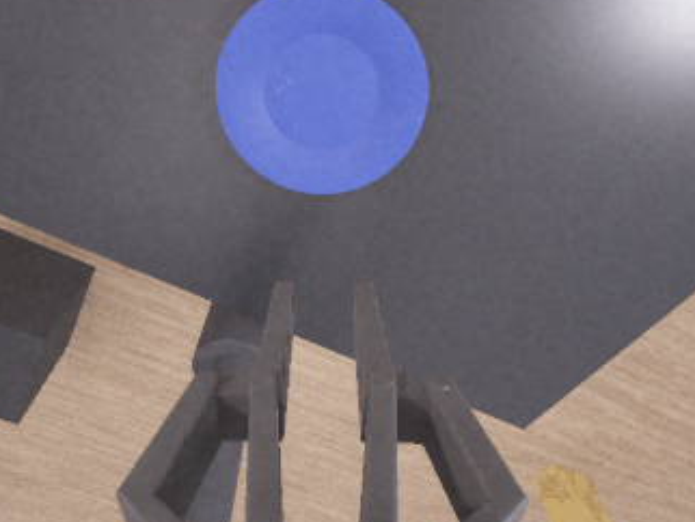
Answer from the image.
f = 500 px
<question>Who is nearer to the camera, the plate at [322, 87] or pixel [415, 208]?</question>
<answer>It looks like the plate at [322, 87] is nearer.</answer>
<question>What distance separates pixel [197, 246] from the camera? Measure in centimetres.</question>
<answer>It's roughly 47.5 cm from the lens.</answer>
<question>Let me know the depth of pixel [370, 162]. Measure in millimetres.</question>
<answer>I'd say 414 mm.</answer>
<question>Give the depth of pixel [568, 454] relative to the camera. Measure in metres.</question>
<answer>Close to 2.106 m.</answer>
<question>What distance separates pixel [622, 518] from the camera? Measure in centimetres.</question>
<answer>Its depth is about 239.0 cm.</answer>
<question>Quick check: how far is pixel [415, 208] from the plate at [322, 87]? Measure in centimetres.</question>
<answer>13.7 cm or so.</answer>
